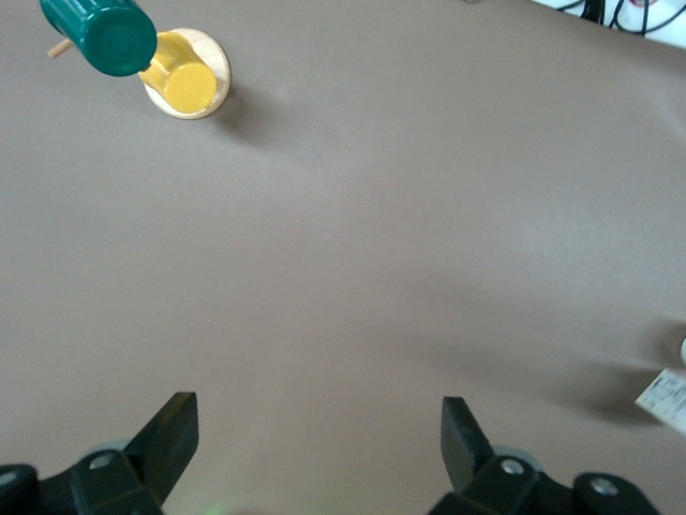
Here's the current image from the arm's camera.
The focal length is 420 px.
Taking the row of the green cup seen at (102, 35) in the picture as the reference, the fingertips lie below it.
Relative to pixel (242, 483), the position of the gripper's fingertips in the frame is higher.
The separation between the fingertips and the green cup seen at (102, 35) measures 0.394 metres.
